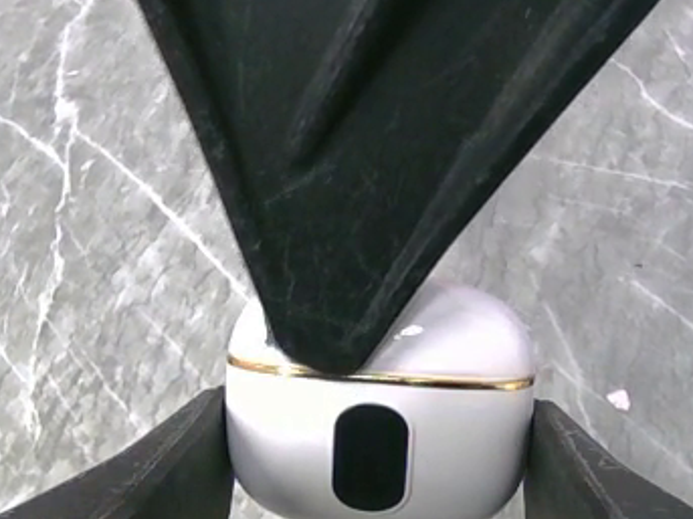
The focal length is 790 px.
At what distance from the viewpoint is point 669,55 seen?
0.415 metres

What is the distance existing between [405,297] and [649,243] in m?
0.269

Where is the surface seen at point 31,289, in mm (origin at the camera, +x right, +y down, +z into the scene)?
(-158, 16, 413)

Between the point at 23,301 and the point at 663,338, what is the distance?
30.8 cm

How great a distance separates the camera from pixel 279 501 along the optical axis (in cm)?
13.2

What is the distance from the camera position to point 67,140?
477 millimetres

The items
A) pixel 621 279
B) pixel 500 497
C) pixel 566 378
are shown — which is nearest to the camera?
pixel 500 497

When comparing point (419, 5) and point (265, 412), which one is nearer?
point (419, 5)

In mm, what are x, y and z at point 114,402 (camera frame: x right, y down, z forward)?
(-104, 65, 363)

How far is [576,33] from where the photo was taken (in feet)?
0.287

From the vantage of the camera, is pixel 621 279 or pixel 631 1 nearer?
pixel 631 1

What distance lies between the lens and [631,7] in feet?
0.268

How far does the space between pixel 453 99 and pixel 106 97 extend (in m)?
0.429

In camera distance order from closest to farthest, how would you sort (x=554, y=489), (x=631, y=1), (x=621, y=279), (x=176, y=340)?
(x=631, y=1) → (x=554, y=489) → (x=621, y=279) → (x=176, y=340)

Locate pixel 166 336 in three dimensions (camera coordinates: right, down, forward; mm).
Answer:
(-84, 36, 378)

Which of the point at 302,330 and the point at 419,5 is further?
the point at 302,330

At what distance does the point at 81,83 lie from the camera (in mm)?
505

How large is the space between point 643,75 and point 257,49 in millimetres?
359

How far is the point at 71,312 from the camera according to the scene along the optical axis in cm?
40.0

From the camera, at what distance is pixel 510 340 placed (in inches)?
4.96

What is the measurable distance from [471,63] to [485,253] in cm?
27.5

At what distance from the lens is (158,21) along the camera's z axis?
0.313 feet

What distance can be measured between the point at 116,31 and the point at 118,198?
146 millimetres
